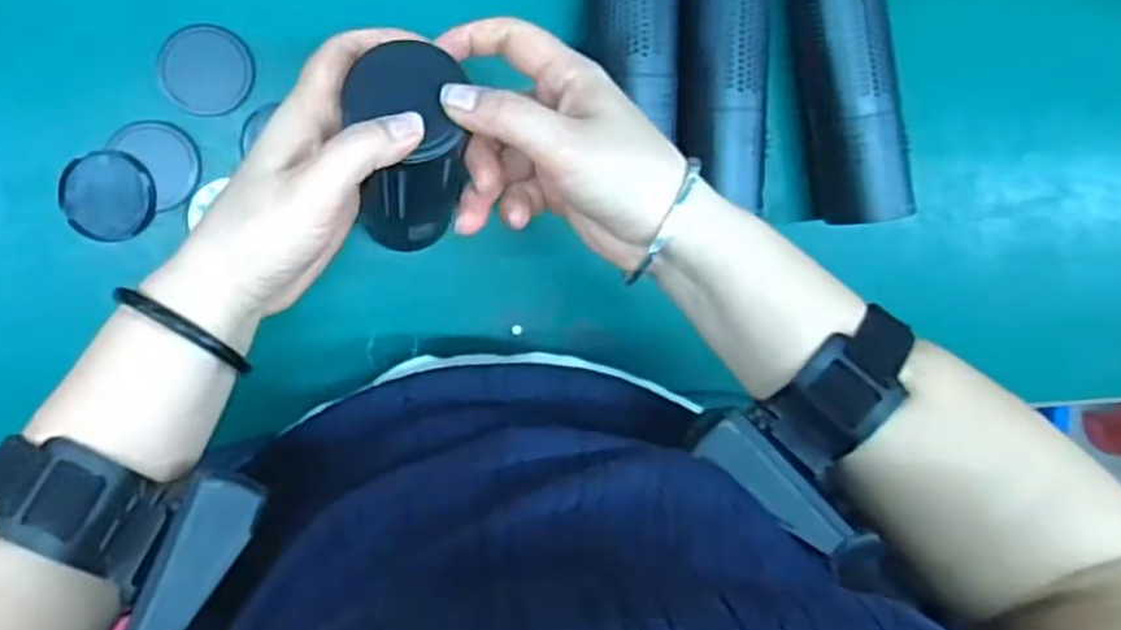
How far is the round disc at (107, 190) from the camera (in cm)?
47.2
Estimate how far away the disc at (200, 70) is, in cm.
48.6
